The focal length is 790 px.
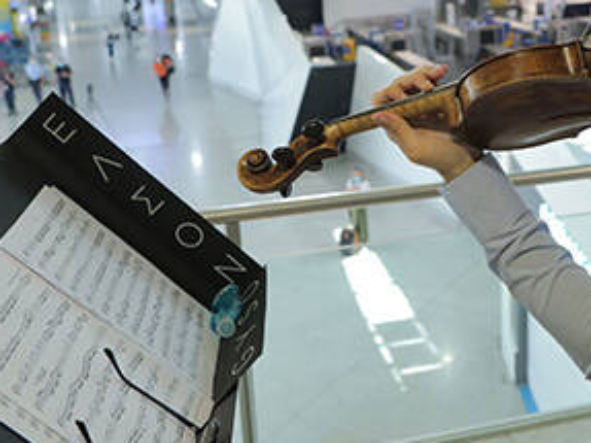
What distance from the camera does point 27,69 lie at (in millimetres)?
18988

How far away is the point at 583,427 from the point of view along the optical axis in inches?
97.1

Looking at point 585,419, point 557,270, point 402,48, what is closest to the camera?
point 557,270

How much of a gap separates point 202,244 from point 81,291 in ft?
0.83

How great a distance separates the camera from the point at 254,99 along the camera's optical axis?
17.0 m

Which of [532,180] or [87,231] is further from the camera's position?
[532,180]

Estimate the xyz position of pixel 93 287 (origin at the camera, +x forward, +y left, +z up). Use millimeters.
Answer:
(1144, 267, -85)

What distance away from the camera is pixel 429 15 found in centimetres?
2342

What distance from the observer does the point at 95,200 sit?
1271 millimetres

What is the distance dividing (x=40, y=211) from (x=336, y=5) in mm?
23257

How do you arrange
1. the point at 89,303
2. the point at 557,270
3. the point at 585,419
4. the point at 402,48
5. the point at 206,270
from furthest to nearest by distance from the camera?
the point at 402,48 → the point at 585,419 → the point at 206,270 → the point at 89,303 → the point at 557,270

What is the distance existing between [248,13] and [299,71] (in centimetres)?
304

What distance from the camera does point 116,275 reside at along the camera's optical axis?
1203 millimetres

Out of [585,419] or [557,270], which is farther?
[585,419]

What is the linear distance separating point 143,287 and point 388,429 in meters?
3.65

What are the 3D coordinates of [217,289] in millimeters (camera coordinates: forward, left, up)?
(1321, 119, -105)

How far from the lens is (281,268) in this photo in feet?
14.5

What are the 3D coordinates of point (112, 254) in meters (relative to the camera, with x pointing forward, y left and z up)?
(1.23, 0.26, -0.04)

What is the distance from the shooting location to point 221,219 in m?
1.94

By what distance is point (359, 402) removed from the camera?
4.58 meters

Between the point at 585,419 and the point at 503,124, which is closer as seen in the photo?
the point at 503,124

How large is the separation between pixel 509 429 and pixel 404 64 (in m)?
8.29

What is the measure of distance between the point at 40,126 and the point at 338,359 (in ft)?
11.5
